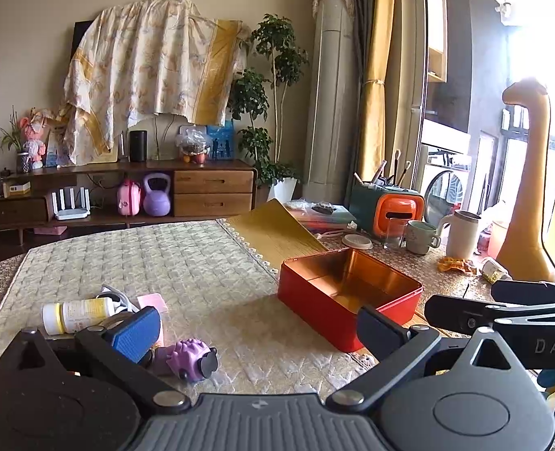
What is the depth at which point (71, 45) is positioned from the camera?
144.4 centimetres

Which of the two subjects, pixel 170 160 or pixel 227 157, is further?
pixel 227 157

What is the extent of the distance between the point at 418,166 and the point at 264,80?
119.1 cm

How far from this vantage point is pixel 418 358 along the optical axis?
2.87 inches

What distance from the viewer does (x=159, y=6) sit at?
60.29 inches

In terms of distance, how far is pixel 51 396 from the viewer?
0.151 ft

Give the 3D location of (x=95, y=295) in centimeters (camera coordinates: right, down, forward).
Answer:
(-30.9, 11.7, 44.3)

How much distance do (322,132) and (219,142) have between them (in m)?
0.724

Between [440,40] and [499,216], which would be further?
[499,216]

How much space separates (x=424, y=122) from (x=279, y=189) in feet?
3.645

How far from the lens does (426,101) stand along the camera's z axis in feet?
5.776

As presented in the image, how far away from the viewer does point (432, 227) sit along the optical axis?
78.6cm

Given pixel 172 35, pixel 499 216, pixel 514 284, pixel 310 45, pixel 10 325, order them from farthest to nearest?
1. pixel 499 216
2. pixel 310 45
3. pixel 172 35
4. pixel 10 325
5. pixel 514 284

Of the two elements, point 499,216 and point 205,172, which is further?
point 499,216

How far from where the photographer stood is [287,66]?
6.050 feet

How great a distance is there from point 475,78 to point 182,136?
95.27 inches

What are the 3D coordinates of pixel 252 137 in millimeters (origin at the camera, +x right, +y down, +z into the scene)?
(-165, -590, 1985)

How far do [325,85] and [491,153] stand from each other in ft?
6.069

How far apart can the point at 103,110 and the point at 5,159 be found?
2.875ft

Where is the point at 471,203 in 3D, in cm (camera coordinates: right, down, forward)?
(182.8, -21.9, 244.2)

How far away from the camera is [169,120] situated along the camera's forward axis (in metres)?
1.943

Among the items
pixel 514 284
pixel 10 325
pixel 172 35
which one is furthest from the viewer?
pixel 172 35

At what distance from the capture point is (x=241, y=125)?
2.061 metres
